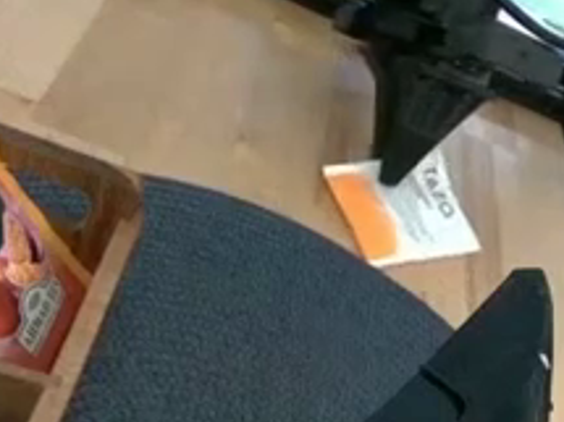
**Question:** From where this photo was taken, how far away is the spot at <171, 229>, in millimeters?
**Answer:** About 413 millimeters.

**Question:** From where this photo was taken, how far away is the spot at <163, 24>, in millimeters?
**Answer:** About 523 millimeters.

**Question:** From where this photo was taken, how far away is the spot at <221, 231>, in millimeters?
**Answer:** About 422 millimeters.

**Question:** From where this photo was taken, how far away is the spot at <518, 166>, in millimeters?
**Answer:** About 569 millimeters.

